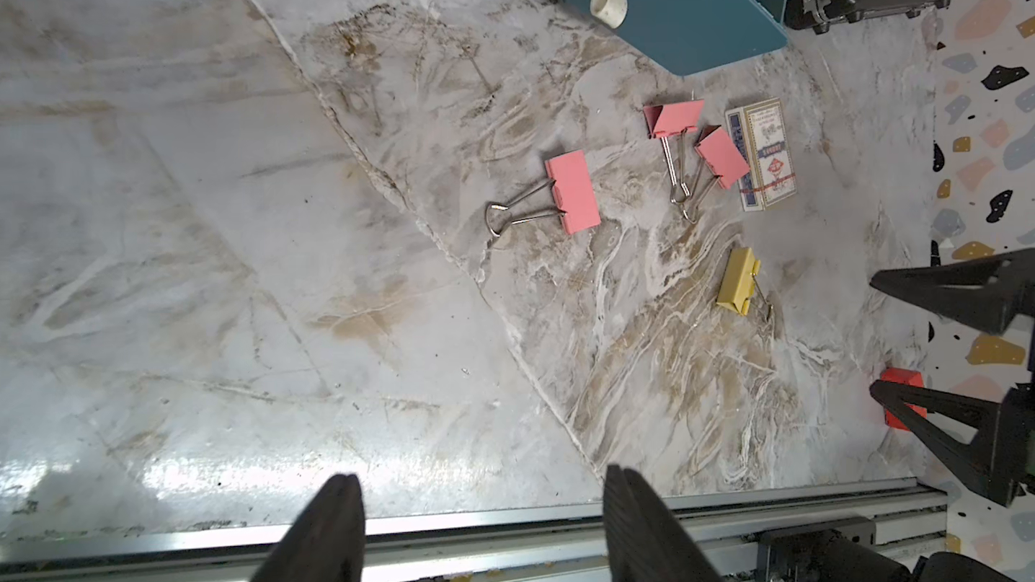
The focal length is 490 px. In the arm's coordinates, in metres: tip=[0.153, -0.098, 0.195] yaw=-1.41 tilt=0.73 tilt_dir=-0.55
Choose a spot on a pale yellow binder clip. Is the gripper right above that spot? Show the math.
Pale yellow binder clip: pixel (739, 282)
Spot straight below the gripper: (307, 344)
Error right in the picture ≈ 0.342 m
Error up in the picture ≈ 0.023 m
Picture right, in the arm's axes = (cos(yaw), sin(yaw)) = (cos(-1.41), sin(-1.41)) = (0.160, -0.987)
Picture up, in the arm's axes = (-sin(yaw), cos(yaw)) = (0.987, 0.160)
Move = error right · picture right + error up · picture up = 0.342 · (0.160, -0.987) + 0.023 · (0.987, 0.160) = (0.077, -0.334) m
Goal = tip + move = (0.153, -0.098) + (0.077, -0.334) = (0.230, -0.432) m
Length of the move = √(0.077² + (-0.334)²) = 0.343 m
Lined up (within 0.02 m)? 0.343 ≥ 0.02, so no
